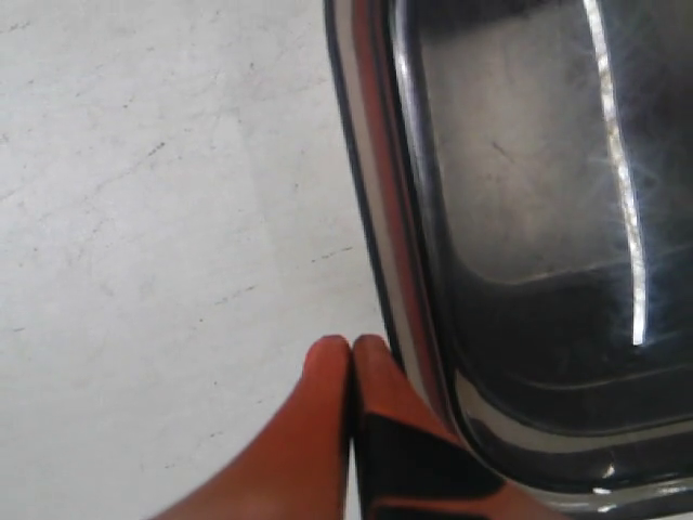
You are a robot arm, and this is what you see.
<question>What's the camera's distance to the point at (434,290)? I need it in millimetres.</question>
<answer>Approx. 177 millimeters</answer>
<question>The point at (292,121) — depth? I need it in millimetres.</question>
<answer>Approx. 167 millimeters</answer>
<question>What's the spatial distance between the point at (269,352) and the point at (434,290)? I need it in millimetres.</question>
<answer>Approx. 61 millimeters</answer>
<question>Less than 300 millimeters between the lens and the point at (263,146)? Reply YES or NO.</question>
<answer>YES</answer>
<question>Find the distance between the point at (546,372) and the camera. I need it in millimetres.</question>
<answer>Approx. 185 millimeters</answer>
